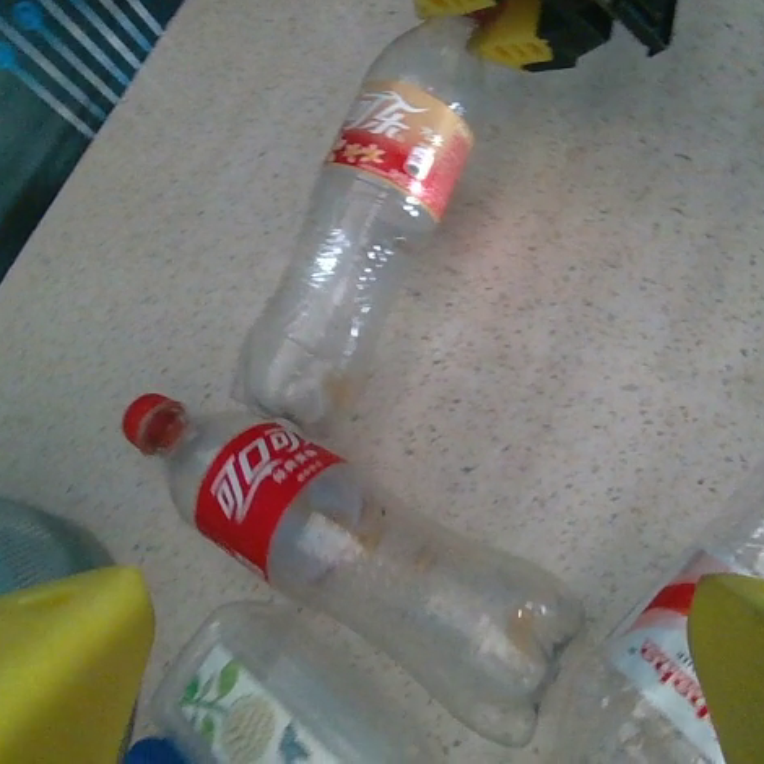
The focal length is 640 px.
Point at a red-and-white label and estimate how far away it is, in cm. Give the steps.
Position in the image: (262, 470)
Edge pixels: (221, 546), (295, 434)
Apparent size = sqrt((295 - 221)^2 + (546 - 434)^2) = 134 px
Physical size ≈ 5.6 cm
Distance from the camera = focal length * physical size / apparent size = 640 * 5.6 / 134 = 26.7 cm
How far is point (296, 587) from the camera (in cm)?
25.8
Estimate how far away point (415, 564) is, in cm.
25.2
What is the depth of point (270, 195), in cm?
41.5
